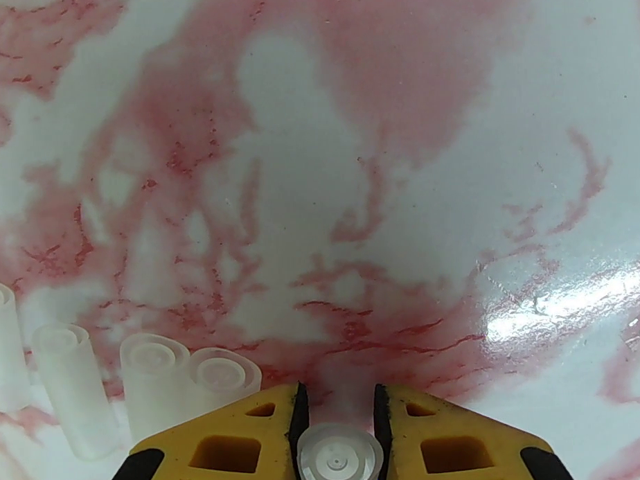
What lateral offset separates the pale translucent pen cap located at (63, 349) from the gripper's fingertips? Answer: Left by 59 mm.
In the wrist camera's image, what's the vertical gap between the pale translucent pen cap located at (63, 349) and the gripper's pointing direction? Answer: Up by 5 mm.
